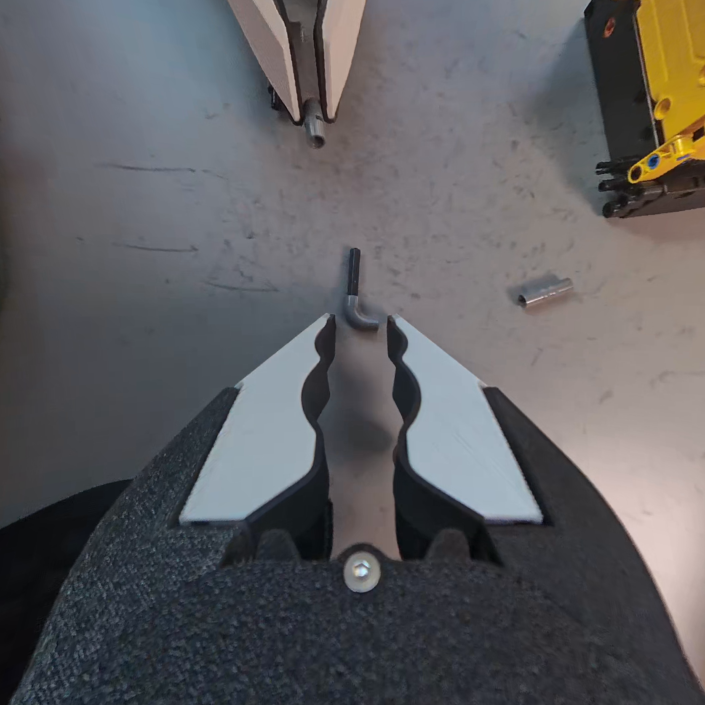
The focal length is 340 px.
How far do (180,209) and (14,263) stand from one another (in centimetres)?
7.6

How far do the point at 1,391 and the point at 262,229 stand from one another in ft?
0.438

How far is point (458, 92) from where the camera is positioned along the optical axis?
161 mm

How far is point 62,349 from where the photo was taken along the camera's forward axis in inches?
6.12

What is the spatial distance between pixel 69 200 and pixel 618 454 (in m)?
0.278

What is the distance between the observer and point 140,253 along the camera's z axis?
0.517ft

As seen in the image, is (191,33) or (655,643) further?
(191,33)

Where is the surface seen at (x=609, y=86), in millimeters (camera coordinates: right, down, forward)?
(120, -124, 152)

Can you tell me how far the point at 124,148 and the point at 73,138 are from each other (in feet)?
0.075

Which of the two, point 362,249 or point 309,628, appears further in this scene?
point 362,249

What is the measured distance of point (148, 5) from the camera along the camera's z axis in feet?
0.531

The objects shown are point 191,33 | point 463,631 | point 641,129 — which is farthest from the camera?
point 191,33

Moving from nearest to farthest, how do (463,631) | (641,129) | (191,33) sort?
(463,631)
(641,129)
(191,33)

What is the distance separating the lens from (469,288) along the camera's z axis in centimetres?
15.8

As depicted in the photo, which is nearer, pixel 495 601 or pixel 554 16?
pixel 495 601

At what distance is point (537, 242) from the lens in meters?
0.159

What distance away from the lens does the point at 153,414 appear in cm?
15.5

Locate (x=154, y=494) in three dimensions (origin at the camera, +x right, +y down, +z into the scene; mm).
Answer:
(-38, 28, 68)

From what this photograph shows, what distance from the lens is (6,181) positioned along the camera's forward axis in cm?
15.8

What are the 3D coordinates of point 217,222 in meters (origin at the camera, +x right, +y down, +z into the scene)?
(-0.061, -0.060, 0.158)

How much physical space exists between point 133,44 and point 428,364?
201mm

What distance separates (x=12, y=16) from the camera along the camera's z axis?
0.528ft

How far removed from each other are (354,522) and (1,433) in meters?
0.158
